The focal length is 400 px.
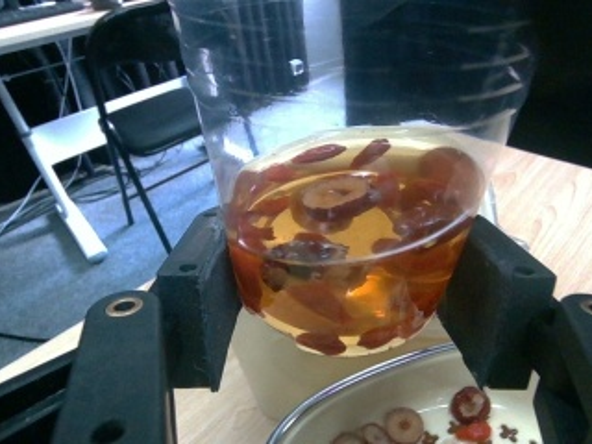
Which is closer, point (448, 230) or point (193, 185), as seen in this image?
point (448, 230)

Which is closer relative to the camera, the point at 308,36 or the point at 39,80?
the point at 308,36

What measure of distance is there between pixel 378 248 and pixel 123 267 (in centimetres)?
148.7

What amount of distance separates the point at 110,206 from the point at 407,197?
1.863 m

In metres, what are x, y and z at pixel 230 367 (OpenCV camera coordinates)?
(-0.054, 0.120, 0.332)

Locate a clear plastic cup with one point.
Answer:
(352, 230)

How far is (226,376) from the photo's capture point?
326 millimetres

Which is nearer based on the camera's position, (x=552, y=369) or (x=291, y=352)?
(x=552, y=369)

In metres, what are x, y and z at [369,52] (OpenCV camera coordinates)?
(0.011, -0.025, 0.058)

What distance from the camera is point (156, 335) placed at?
64mm

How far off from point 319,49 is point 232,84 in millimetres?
15

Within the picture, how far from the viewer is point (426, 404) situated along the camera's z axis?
178 mm

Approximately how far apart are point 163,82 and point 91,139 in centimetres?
43.0

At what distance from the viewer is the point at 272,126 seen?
6.7cm

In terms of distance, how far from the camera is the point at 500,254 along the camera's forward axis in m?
0.081

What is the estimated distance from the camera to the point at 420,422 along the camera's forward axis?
6.80 inches

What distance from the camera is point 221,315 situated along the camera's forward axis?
86mm

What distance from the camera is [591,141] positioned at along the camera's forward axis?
3.824 feet
